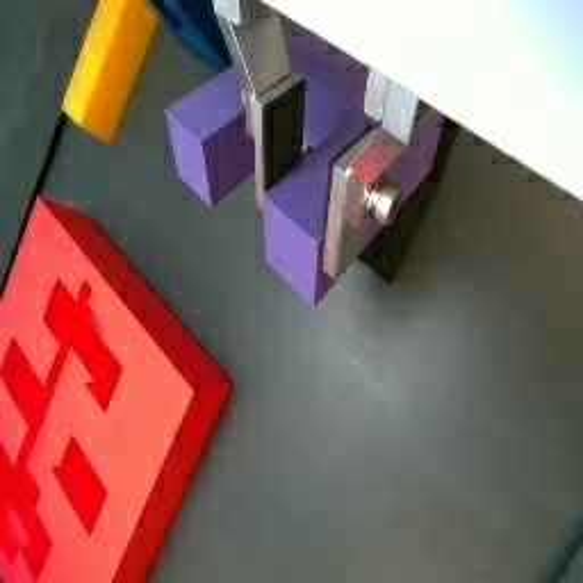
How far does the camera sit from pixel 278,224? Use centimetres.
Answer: The camera is 15.5 cm from pixel 278,224.
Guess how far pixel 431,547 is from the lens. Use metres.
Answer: 0.229 m.
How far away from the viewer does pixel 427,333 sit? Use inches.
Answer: Depth: 9.4 in.
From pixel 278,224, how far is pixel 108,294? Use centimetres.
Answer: I'd say 19.7 cm.
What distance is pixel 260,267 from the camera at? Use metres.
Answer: Roughly 0.295 m.
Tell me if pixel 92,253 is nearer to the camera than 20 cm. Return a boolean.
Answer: false
